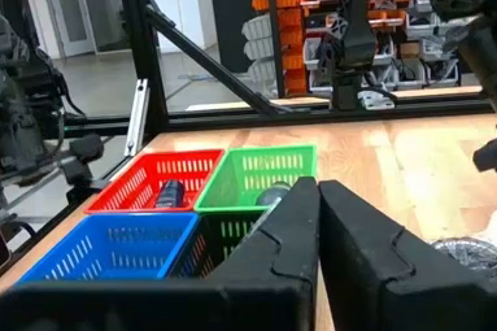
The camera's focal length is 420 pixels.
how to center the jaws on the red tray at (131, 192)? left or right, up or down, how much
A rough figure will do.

18 cm to the left, 20 cm down

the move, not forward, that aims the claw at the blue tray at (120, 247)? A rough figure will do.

16 cm to the left, 20 cm down

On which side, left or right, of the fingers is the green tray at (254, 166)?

left

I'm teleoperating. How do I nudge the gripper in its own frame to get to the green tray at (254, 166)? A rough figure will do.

4 cm to the left, 18 cm down, 37 cm forward

